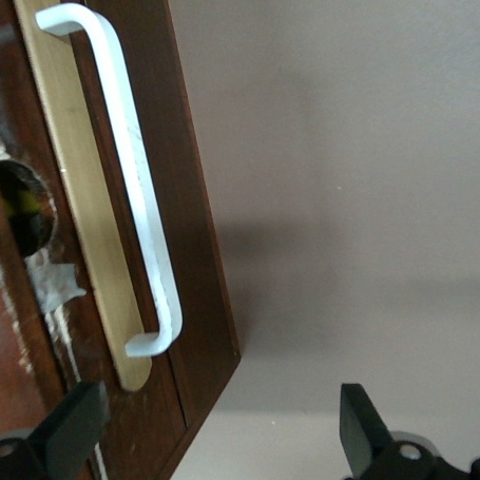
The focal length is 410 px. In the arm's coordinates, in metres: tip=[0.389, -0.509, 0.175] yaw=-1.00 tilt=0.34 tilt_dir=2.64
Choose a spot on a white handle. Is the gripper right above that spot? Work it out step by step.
White handle: pixel (70, 17)
Spot straight below the gripper: (299, 273)
Error right in the image ≈ -0.071 m
Error up in the image ≈ 0.155 m
Image right, in the arm's axes = (cos(yaw), sin(yaw)) = (cos(-1.00), sin(-1.00)) = (0.540, -0.841)
Image up, in the arm's axes = (-sin(yaw), cos(yaw)) = (0.841, 0.540)
Move = error right · image right + error up · image up = -0.071 · (0.540, -0.841) + 0.155 · (0.841, 0.540) = (0.092, 0.143) m
Target = tip + move = (0.389, -0.509) + (0.092, 0.143) = (0.481, -0.366) m
Length of the move = √(0.092² + 0.143²) = 0.170 m
Lined up (within 0.02 m)? 0.170 ≥ 0.02, so no
